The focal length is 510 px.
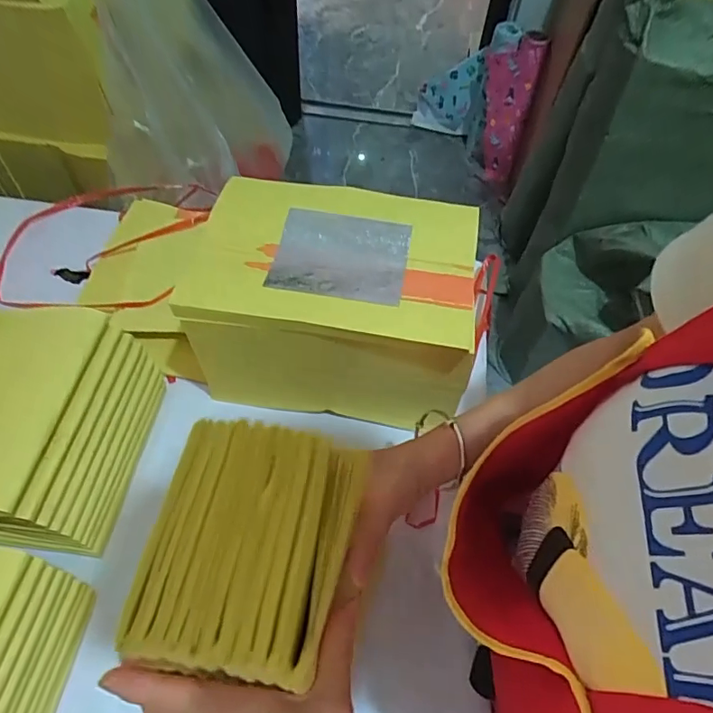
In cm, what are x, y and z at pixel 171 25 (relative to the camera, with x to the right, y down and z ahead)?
(-23.6, -42.1, 64.9)

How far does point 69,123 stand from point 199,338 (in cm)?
39.5

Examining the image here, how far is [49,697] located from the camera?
33.5 cm

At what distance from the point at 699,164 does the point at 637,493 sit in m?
1.391

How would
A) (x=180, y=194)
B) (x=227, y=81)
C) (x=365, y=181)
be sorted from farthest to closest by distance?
1. (x=365, y=181)
2. (x=227, y=81)
3. (x=180, y=194)

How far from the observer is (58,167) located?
2.202ft

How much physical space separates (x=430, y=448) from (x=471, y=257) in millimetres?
219

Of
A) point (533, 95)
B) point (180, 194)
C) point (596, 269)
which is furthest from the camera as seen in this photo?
point (533, 95)

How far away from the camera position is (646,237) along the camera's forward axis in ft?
4.070

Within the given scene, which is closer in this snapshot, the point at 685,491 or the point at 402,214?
the point at 685,491

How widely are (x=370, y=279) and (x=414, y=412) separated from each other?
0.134m

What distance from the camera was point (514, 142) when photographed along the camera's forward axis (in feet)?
6.671

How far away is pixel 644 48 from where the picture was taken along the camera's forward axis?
104.3 cm

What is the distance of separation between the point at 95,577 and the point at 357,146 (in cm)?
235.9

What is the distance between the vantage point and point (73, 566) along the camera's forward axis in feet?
1.297

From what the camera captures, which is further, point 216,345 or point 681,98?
point 681,98

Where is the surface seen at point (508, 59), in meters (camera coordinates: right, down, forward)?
(0.544, -1.065, 1.828)

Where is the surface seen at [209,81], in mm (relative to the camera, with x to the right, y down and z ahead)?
(-211, -396, 735)

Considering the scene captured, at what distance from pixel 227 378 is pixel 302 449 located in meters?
0.206

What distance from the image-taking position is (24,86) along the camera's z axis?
0.568 m

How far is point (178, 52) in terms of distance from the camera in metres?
0.660

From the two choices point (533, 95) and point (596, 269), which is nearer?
point (596, 269)

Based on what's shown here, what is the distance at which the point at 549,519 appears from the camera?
0.741 feet
